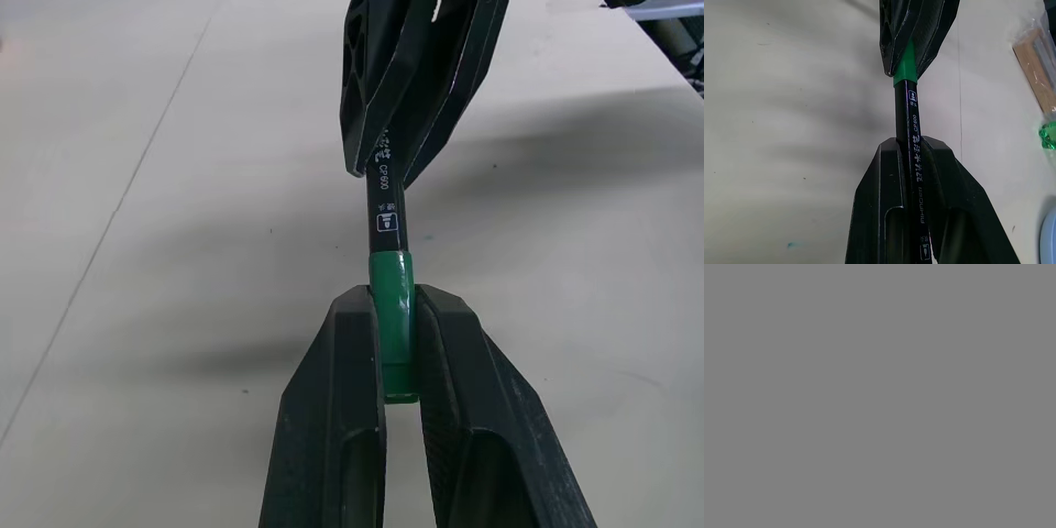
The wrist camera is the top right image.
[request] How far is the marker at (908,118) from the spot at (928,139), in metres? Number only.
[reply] 0.012
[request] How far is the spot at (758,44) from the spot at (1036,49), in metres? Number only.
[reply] 0.486
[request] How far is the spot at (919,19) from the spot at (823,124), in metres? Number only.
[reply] 0.115
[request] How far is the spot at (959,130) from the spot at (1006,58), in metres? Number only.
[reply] 0.250
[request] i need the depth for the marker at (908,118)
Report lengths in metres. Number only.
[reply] 0.091
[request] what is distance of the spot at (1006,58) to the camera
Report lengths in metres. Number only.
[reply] 0.422
